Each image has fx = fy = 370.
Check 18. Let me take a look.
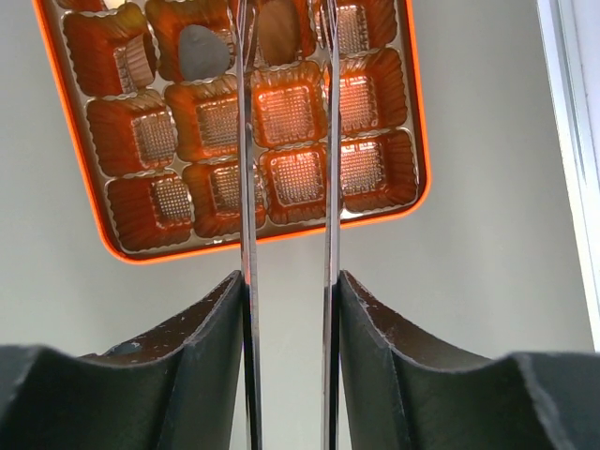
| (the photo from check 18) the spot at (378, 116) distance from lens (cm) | 24 |
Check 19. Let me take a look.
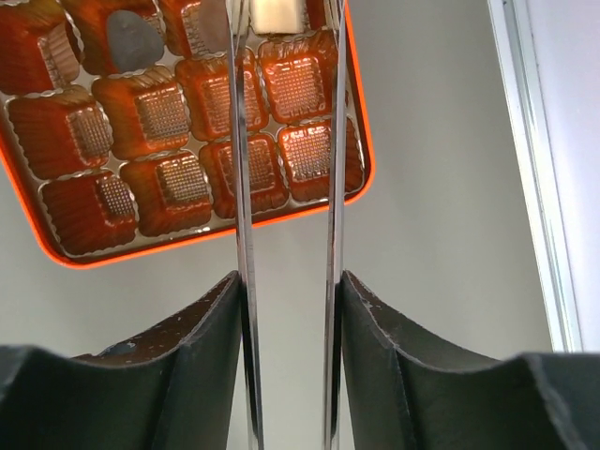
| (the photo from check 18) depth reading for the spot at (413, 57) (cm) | 19 |
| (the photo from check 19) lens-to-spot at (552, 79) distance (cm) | 24 |
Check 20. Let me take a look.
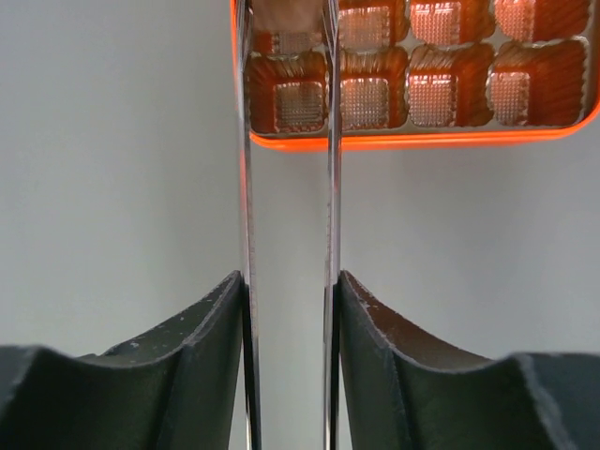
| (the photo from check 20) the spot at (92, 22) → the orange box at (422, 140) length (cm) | 24 |
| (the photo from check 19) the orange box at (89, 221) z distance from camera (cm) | 23 |
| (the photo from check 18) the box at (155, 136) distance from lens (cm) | 24 |
